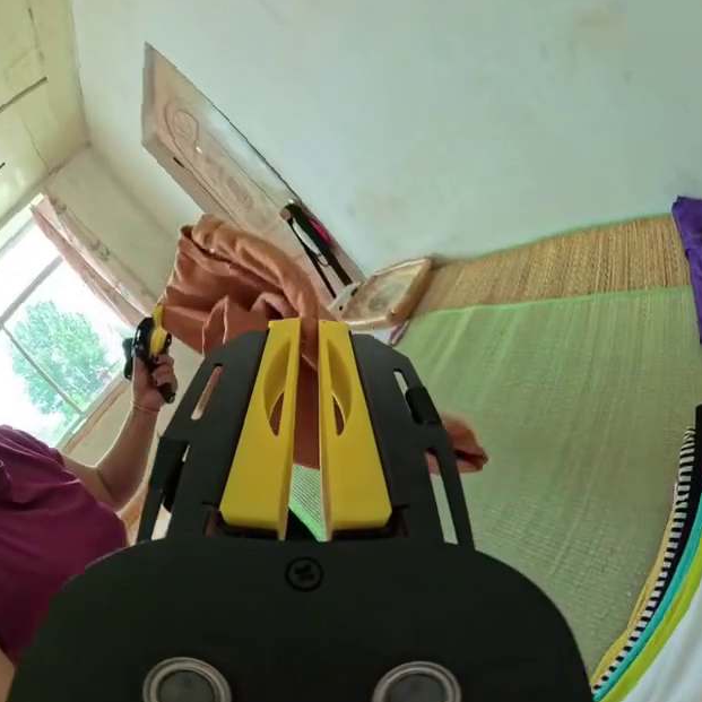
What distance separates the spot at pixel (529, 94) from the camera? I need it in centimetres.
It's 54.8 cm away.
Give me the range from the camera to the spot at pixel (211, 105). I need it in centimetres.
Maybe 114.5 cm.
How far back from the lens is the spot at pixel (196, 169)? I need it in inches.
70.7 in, roughly.
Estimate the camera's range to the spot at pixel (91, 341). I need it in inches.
100.2 in from the camera.
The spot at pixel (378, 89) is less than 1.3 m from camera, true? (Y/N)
Y
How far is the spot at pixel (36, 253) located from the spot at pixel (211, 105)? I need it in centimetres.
It's about 289.3 cm.
